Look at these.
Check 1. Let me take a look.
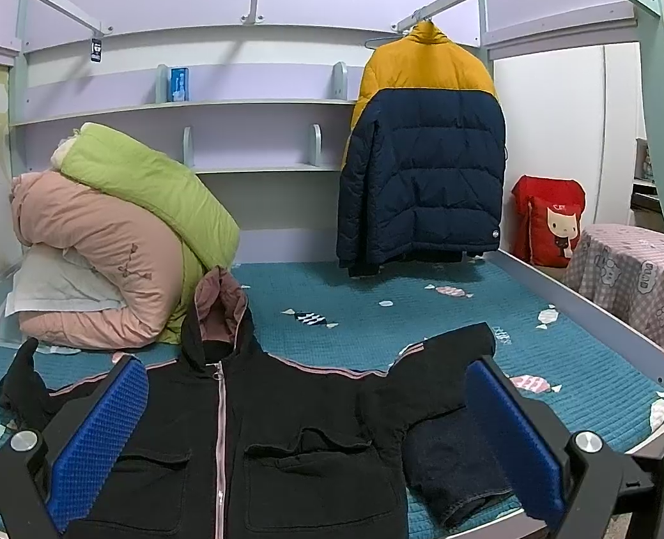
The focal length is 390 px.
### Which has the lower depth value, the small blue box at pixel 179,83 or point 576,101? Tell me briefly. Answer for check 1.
Should be the small blue box at pixel 179,83.

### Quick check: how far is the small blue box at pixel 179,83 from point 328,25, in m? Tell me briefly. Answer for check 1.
Around 0.611 metres.

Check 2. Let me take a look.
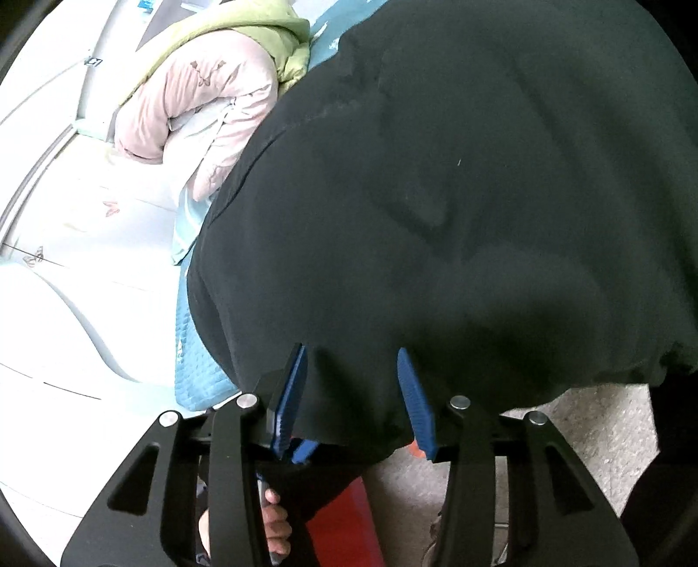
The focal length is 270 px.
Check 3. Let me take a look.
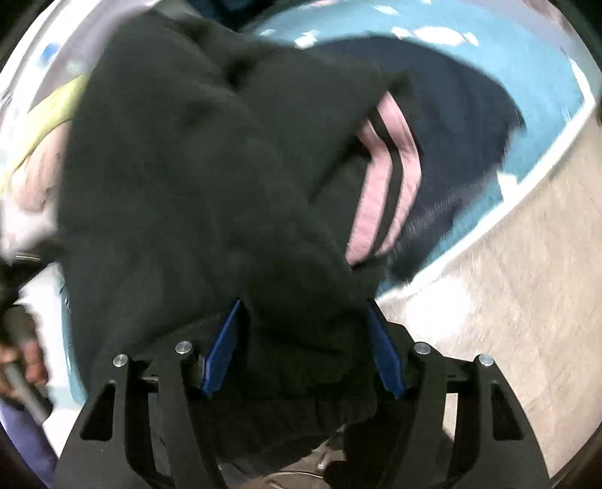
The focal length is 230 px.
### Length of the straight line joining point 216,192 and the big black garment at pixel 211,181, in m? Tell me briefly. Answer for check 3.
Best guess: 0.007 metres.

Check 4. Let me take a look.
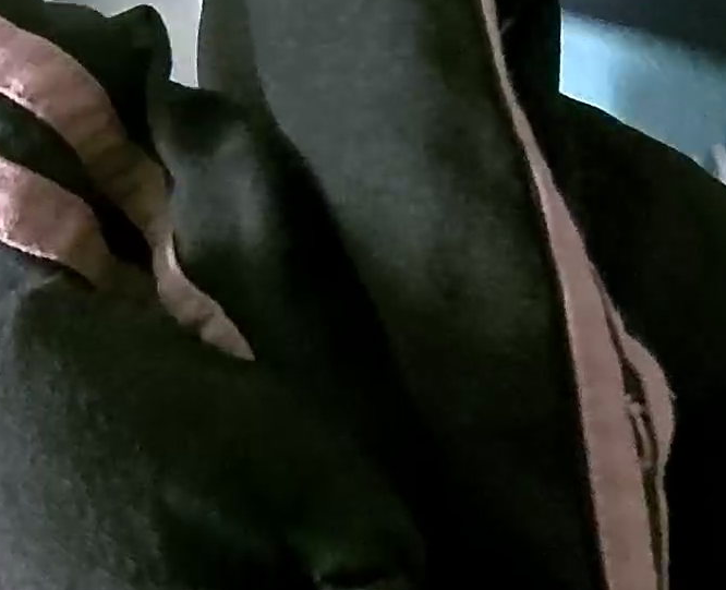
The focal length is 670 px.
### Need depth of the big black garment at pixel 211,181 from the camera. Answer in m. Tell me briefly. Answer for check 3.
Around 0.111 metres.

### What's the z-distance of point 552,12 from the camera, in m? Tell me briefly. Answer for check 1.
0.936 metres.

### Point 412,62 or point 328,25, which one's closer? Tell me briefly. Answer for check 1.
The nearer one is point 412,62.

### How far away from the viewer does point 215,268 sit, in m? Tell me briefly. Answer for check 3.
The depth is 0.113 metres.

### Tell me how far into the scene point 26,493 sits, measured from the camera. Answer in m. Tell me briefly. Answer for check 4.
The camera is 0.066 metres from point 26,493.

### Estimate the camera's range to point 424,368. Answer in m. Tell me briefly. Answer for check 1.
Roughly 0.712 metres from the viewpoint.

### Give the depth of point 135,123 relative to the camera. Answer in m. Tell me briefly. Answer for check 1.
Somewhere near 1.266 metres.

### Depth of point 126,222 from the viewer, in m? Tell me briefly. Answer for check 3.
Point 126,222 sits about 0.111 metres away.

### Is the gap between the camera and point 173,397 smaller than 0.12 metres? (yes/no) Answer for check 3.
yes

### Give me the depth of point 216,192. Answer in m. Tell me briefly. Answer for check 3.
That's 0.111 metres.

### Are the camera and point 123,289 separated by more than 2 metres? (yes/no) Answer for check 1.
no

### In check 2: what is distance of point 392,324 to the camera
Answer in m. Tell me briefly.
About 0.123 metres.

